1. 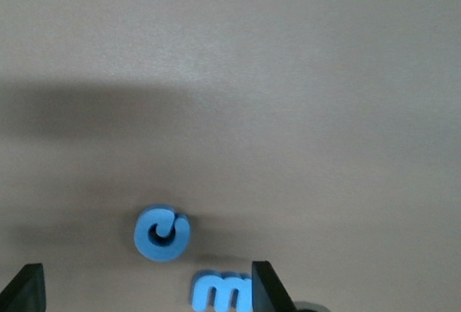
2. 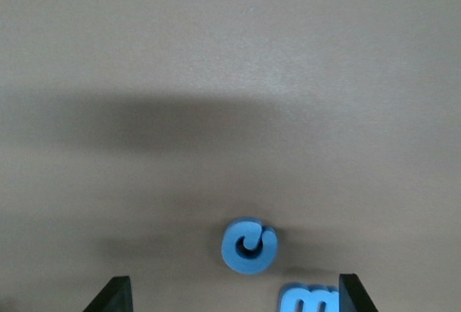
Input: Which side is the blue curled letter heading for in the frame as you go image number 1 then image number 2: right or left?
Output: right
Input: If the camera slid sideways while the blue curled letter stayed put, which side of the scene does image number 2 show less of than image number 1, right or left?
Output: right
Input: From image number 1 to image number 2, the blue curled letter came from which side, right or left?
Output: left
